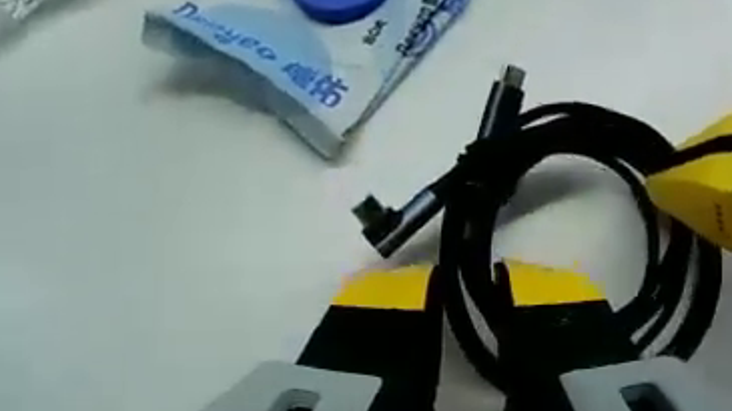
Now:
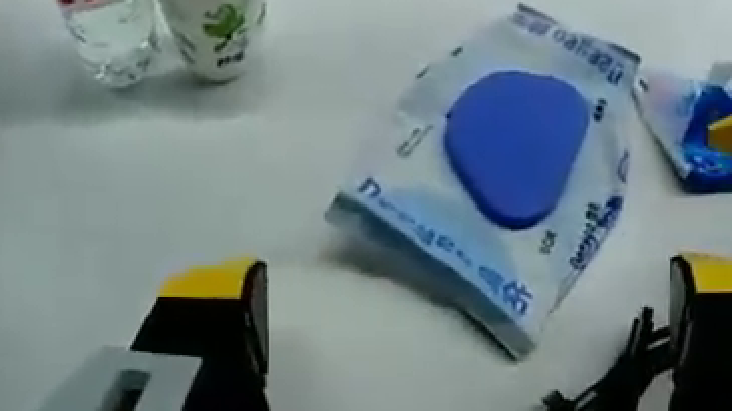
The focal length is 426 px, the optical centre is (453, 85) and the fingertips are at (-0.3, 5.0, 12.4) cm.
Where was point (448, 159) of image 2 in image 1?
out of view
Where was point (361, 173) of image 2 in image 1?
out of view
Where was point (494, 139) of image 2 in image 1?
out of view
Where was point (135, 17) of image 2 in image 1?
out of view
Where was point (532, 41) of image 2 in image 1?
out of view
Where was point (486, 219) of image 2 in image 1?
[305, 19]
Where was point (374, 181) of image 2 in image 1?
[192, 3]
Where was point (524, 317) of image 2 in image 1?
[333, 110]
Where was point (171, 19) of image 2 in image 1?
out of view
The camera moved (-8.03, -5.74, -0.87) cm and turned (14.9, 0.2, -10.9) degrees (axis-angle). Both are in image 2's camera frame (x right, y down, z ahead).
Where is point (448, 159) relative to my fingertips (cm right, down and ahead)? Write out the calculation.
Match in image 1: out of view, so can't triangulate
Depth: about 21.3 cm
Right of the camera = (x - centre x) * depth / focal length = (448 - 453) * 21.3 / 426 = -0.2 cm
Down from the camera = (y - centre y) * depth / focal length = (159 - 85) * 21.3 / 426 = 3.7 cm
From the fingertips = (right, down, depth) - fingertips = (-0.2, 3.7, 21.3) - (-0.3, 5.0, 12.4) = (0.1, -1.3, 8.9) cm
Is that point where the fingertips would close? no
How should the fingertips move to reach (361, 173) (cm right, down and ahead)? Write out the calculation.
Match in image 1: out of view, so can't triangulate
Depth: about 18.3 cm
Right of the camera: about -4.1 cm
Down from the camera: about 3.9 cm
From the fingertips = (right, down, depth) - fingertips = (-4.1, 3.9, 18.3) - (-0.3, 5.0, 12.4) = (-3.8, -1.1, 5.9) cm
Is that point where the fingertips would close? no
